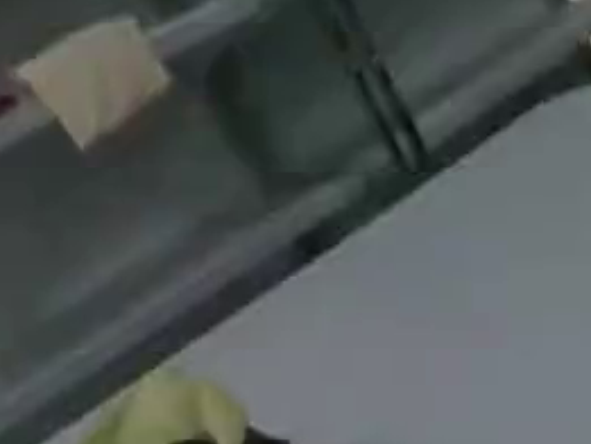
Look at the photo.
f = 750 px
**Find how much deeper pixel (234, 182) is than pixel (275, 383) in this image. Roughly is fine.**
Approximately 4 feet

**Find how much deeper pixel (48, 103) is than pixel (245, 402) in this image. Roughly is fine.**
Approximately 2 feet

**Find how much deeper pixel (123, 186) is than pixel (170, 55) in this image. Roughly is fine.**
Approximately 1 foot

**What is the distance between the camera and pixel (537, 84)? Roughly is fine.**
Approximately 6 feet

